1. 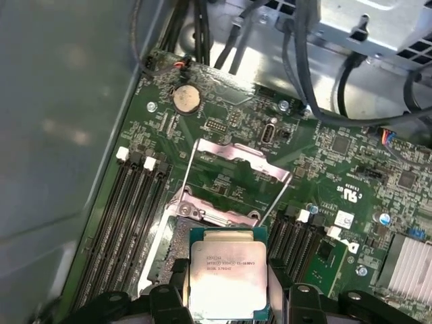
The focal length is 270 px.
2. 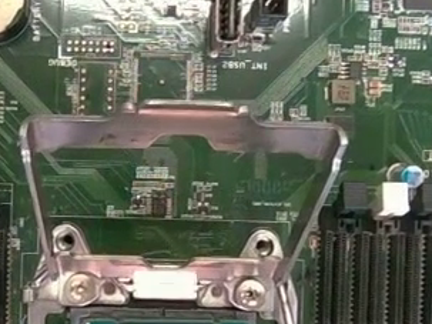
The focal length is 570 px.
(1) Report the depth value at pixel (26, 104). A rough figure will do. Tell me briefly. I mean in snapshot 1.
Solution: About 11 centimetres.
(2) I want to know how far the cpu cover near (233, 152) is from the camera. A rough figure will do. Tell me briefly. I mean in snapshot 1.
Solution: About 20 centimetres from the camera.
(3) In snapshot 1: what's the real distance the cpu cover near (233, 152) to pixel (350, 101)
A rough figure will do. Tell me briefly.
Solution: Approximately 11 centimetres.
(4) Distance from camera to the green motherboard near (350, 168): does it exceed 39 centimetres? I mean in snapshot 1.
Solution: No.
